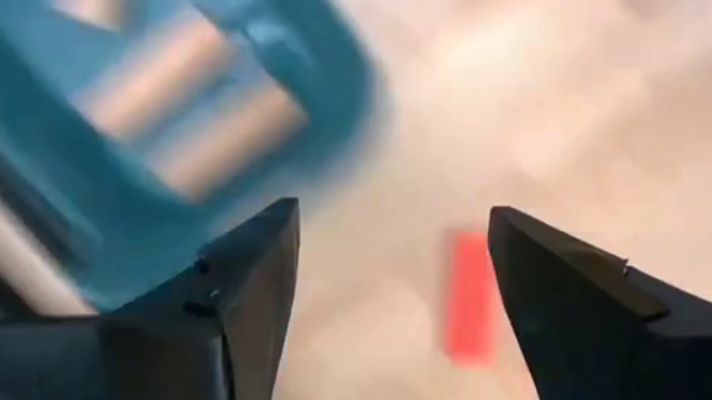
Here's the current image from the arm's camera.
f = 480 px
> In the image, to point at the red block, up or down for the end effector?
Down
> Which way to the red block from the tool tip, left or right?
Right
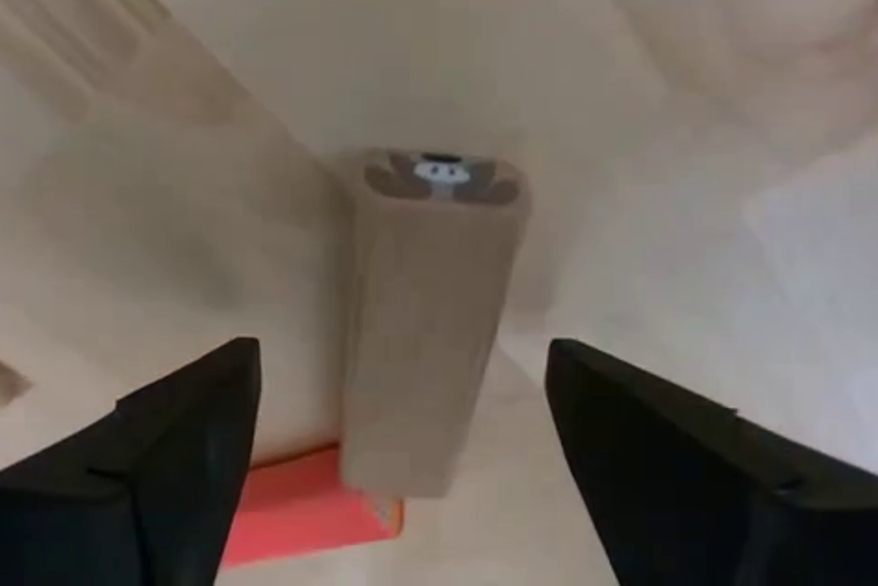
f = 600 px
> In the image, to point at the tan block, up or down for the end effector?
Up
